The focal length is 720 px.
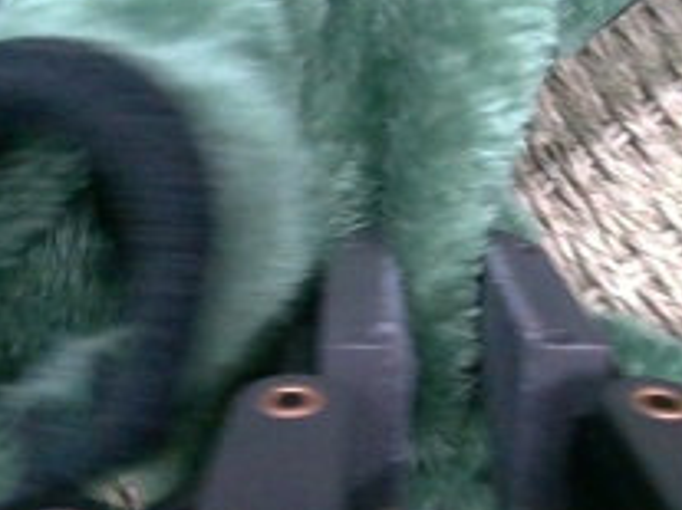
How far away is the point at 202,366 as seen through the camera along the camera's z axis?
8.9 centimetres

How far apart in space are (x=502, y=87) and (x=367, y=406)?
1.62 inches

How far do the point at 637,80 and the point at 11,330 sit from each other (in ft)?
0.414

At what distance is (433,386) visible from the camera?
10.0 cm

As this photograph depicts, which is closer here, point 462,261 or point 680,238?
point 462,261

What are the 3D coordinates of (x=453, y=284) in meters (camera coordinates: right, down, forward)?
(0.015, 0.004, 0.095)

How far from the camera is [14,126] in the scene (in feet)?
0.290

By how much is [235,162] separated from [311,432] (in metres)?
0.036

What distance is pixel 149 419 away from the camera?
86mm

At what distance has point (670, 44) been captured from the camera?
147 millimetres

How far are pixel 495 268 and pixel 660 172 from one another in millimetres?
72

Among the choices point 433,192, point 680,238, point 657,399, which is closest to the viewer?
point 657,399

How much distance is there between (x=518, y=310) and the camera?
8.2 cm

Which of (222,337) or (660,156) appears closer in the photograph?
(222,337)

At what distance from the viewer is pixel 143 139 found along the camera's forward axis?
82mm

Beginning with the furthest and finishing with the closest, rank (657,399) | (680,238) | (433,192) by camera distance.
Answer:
1. (680,238)
2. (433,192)
3. (657,399)

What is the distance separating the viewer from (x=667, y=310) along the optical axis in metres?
0.140

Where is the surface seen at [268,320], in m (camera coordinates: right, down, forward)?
(-0.009, 0.008, 0.092)

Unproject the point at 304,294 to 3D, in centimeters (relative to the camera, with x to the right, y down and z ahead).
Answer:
(-0.5, 0.5, 9.6)

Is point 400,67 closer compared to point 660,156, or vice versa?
point 400,67

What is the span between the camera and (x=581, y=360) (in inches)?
2.94

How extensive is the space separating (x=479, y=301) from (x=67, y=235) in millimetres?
57

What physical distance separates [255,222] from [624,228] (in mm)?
87
